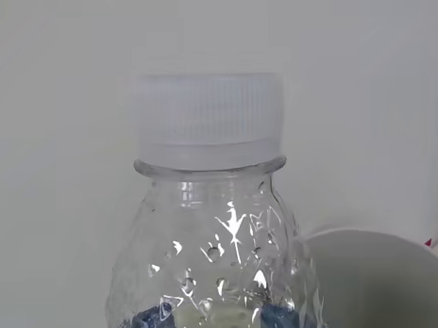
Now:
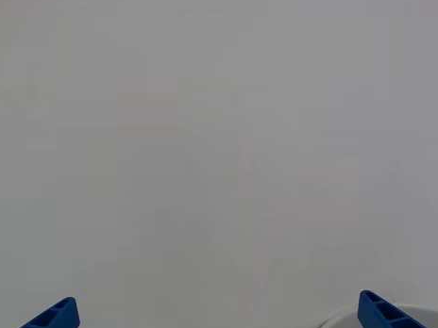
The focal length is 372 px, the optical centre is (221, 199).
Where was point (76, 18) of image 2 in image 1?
[97, 104]
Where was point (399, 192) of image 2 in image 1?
[332, 156]
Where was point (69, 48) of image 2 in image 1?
[96, 122]
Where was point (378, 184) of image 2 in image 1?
[313, 154]
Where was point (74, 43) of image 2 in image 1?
[98, 118]
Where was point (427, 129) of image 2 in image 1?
[347, 107]
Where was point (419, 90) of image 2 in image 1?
[335, 81]
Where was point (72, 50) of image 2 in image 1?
[98, 123]
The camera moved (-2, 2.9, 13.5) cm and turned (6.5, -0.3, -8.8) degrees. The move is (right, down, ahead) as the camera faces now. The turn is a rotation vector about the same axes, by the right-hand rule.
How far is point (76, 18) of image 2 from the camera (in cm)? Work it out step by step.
Match in image 1: (97, 104)
Lens distortion: small
Without the rotation = (97, 104) rotated by (-6.5, 0.3, 8.8) degrees = (115, 131)
Disparity in y = 131 − 18 = 113 px
Pixels from centre = 131 − 199 = -68 px
Depth = (focal length × move down − pixels from centre × move ahead) ÷ disparity = (372 × 2.9 − (-68) × 13.5) ÷ 113 = (1078.8 − (-918)) ÷ 113 = 1996.8 ÷ 113 = 17.7 cm
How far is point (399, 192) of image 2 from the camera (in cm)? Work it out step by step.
Match in image 1: (332, 156)
Lens distortion: small
Without the rotation = (332, 156) rotated by (-6.5, 0.3, 8.8) degrees = (336, 216)
Disparity in x = 336 − 399 = -63 px
Pixels from centre = 336 − 221 = 115 px
Depth = (focal length × move right − pixels from centre × move ahead) ÷ disparity = (372 × (-2) − 115 × 13.5) ÷ (-63) = (-744 − 1552.5) ÷ (-63) = -2296.5 ÷ (-63) = 36.5 cm
